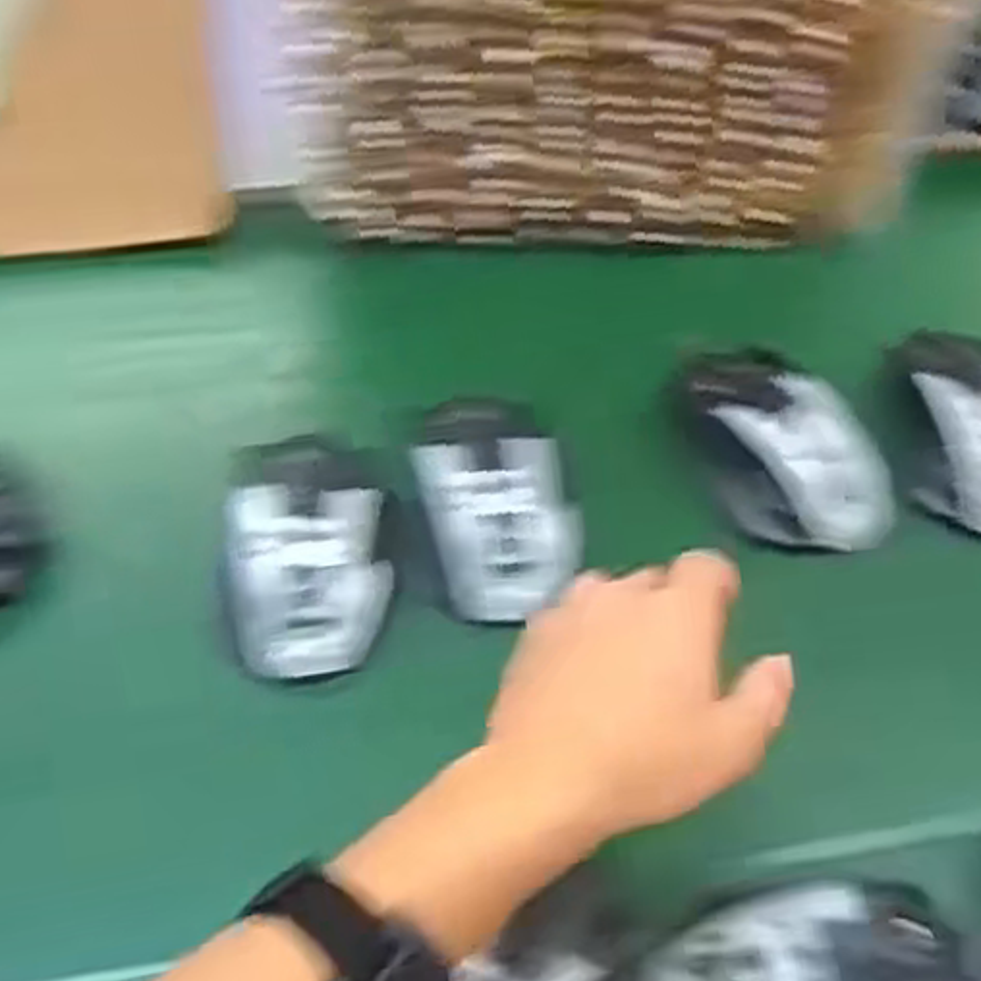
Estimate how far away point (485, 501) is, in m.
0.604
